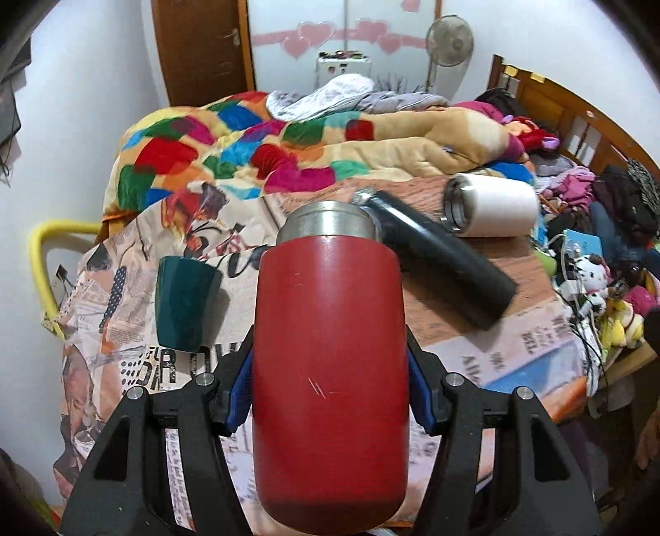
Which sits in front relative to the camera, the point at [343, 354] or the point at [369, 127]? Reply in plain English. Checking the point at [343, 354] against the point at [369, 127], the one with less depth is the point at [343, 354].
Which is nearer to us in this shot, the point at [269, 312] or the point at [232, 426]? Reply in plain English. Between the point at [269, 312] and the point at [232, 426], the one more in the foreground is the point at [232, 426].
How far is the point at [232, 426] to the point at [343, 354], in m? No need to be exact. Reply in plain English. The distance separating the point at [232, 426] and the point at [343, 354] is roughly 0.04m.
What depth would a depth sensor at the camera report for the point at [311, 377], in m? No need to be exact. Reply in plain English. The camera sees the point at [311, 377] at a depth of 0.07m.
the depth at the point at [300, 239], in m? No need to be exact. Reply in plain English. The photo places the point at [300, 239] at a depth of 0.09m.
